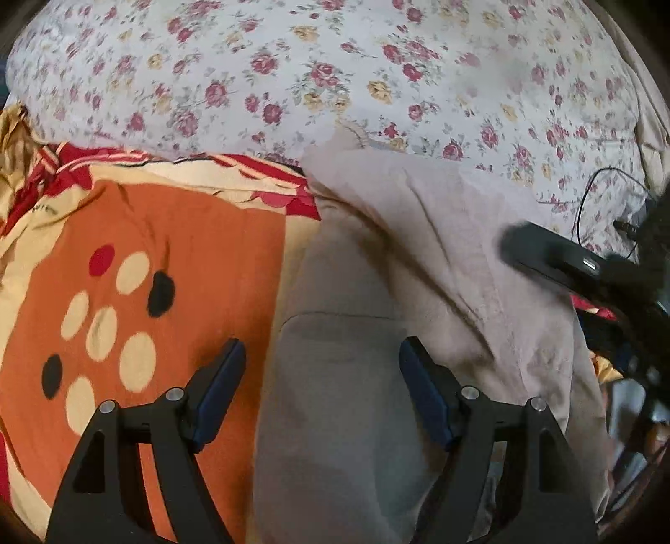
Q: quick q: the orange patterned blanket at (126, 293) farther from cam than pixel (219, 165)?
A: nope
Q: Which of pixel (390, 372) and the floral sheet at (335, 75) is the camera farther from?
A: the floral sheet at (335, 75)
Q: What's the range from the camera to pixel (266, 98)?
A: 8.2 inches
